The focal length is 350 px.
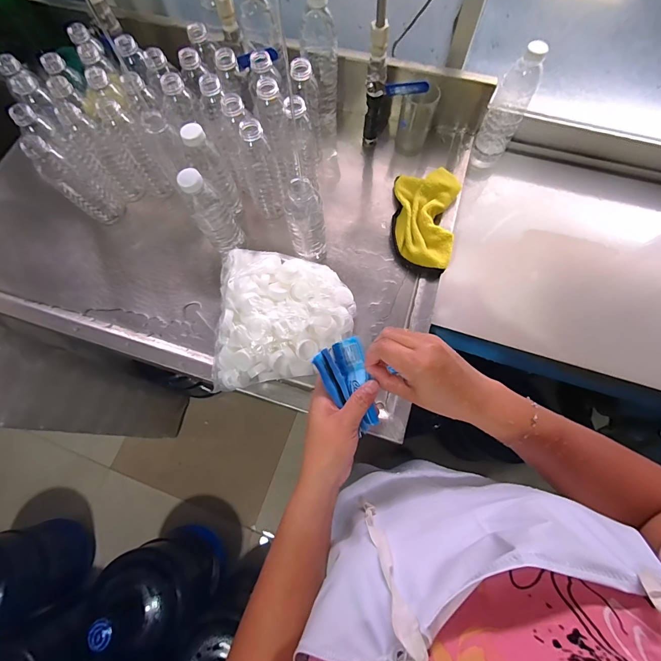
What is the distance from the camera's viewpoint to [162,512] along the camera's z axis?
1498 millimetres

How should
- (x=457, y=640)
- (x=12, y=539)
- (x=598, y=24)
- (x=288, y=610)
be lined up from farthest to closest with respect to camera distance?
(x=12, y=539) → (x=598, y=24) → (x=288, y=610) → (x=457, y=640)

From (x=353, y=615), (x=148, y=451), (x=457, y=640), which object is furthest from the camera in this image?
(x=148, y=451)

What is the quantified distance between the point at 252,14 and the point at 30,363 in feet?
2.582

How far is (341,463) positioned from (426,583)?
4.62 inches

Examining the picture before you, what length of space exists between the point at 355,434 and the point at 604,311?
21.29 inches

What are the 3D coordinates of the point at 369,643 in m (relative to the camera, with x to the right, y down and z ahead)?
(0.024, 0.191, 0.214)

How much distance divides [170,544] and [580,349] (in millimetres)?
1123

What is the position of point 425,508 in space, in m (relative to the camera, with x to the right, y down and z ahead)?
(0.086, 0.160, 0.315)

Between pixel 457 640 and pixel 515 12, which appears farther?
pixel 515 12

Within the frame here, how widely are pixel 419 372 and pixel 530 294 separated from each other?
410mm

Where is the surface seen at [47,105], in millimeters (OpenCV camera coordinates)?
(-464, -370, 558)

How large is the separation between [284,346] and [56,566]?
1242 millimetres

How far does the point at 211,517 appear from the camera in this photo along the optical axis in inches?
49.95

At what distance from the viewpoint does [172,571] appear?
92.1cm

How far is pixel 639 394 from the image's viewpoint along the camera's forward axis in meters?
0.594

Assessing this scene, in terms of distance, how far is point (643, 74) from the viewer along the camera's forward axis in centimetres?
54.8

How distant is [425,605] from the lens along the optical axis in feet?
0.714

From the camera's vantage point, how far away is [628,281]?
0.609 meters

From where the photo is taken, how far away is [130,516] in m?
1.395

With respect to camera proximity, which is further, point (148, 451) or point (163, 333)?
point (148, 451)

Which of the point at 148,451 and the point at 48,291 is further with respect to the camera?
the point at 148,451

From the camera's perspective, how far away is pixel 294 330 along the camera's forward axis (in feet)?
1.563
